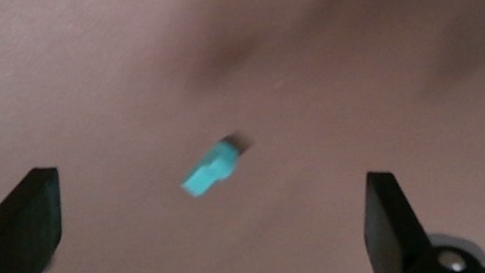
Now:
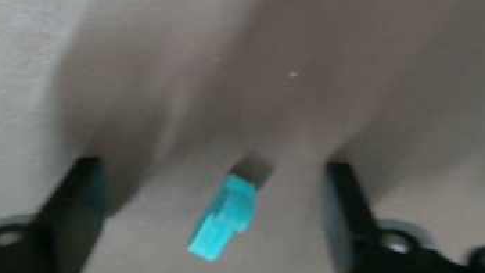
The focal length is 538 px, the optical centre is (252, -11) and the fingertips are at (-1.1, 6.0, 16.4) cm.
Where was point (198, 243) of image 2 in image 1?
[191, 182]
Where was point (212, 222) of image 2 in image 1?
[203, 171]
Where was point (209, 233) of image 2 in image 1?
[199, 178]
